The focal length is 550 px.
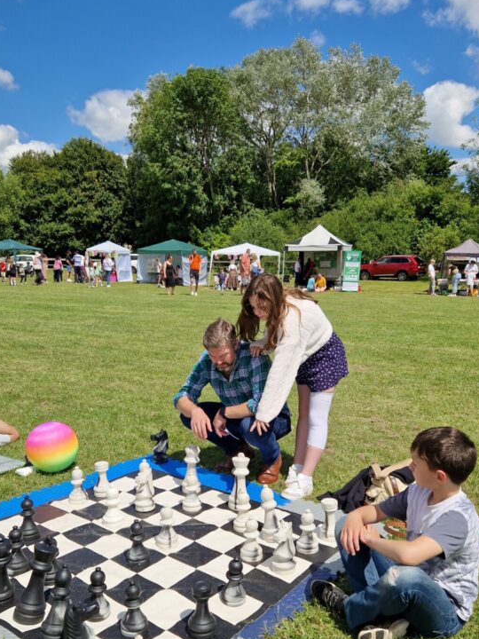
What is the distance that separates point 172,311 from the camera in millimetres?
15334

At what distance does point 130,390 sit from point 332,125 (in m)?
38.5

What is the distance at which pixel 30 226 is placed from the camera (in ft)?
151

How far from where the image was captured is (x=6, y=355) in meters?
8.56

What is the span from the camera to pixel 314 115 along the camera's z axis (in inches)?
1643

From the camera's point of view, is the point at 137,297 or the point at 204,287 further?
the point at 204,287

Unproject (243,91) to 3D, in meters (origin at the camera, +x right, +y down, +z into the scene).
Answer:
(0.20, -16.05, 41.08)

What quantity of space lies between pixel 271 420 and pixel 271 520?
0.72 m

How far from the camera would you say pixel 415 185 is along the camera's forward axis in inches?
1582

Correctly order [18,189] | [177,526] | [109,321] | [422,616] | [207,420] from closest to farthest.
[422,616]
[177,526]
[207,420]
[109,321]
[18,189]

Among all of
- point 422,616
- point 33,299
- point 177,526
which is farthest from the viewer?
point 33,299

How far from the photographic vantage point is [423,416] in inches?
235

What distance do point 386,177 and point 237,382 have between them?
134 ft

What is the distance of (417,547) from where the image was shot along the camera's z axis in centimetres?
224

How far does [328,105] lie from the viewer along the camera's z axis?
137 feet

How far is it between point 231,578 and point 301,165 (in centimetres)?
4264

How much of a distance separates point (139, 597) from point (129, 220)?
47.9m

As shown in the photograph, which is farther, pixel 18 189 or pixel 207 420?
pixel 18 189

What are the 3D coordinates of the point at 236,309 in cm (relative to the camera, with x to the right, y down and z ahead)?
(-11, -28, 1628)

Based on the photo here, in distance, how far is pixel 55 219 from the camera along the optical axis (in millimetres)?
46746

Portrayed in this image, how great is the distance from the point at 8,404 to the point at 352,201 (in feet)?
118

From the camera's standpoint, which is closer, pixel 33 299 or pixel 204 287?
pixel 33 299

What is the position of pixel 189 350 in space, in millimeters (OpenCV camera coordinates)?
(-865, 532, 9435)
